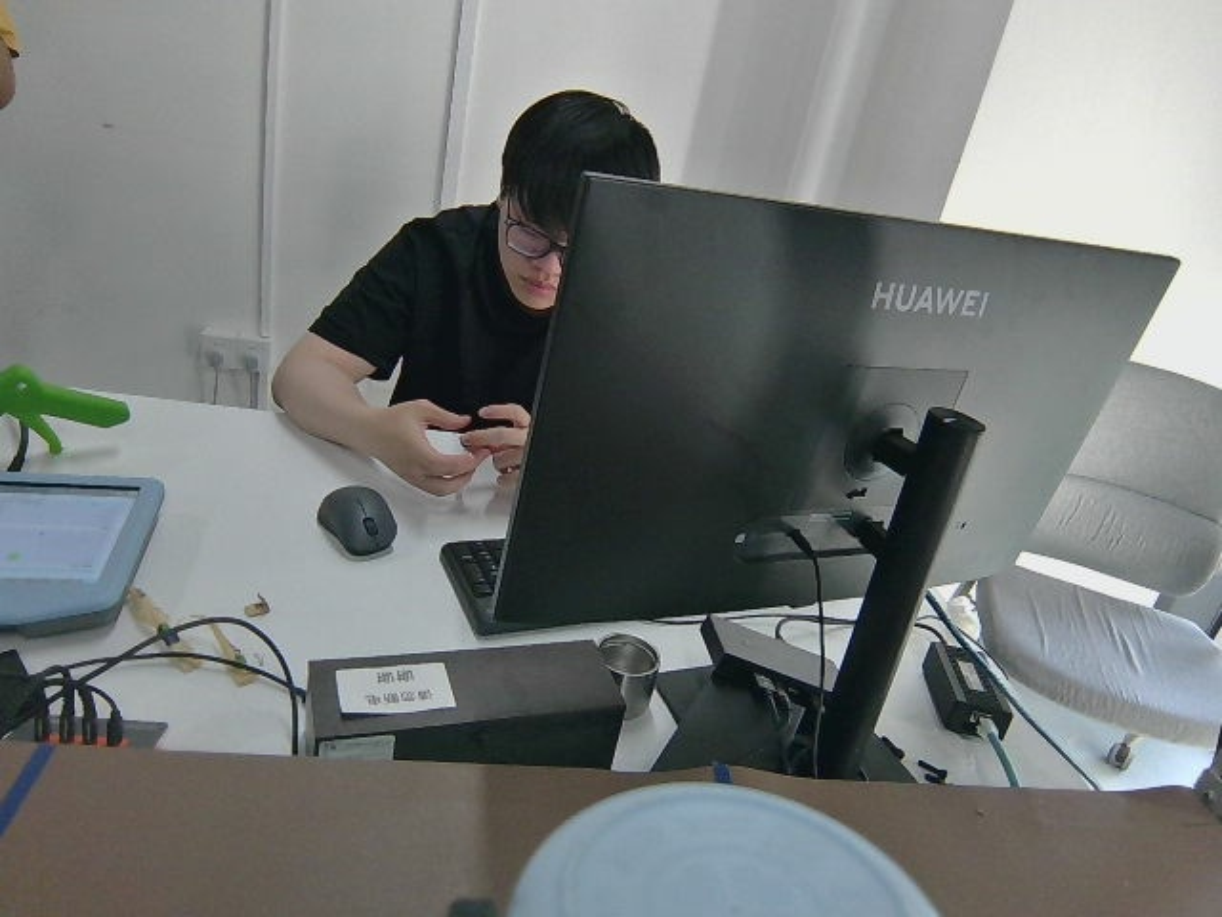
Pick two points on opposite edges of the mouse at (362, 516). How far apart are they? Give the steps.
Actual size ≈ 6.4 cm
Edges: (338, 540), (382, 497)
Size in pixels = √((382 − 338)² + (540 − 497)²) = 62 px
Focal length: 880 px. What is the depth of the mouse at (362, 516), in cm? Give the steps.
Depth = focal length × actual size / size in pixels = 880 × 6.4 / 62 = 90.8 cm
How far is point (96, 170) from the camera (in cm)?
209.0
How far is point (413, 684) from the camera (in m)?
0.649
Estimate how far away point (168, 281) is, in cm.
222.4
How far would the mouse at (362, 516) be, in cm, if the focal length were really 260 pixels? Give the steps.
Depth = focal length × actual size / size in pixels = 260 × 6.4 / 62 = 26.8 cm
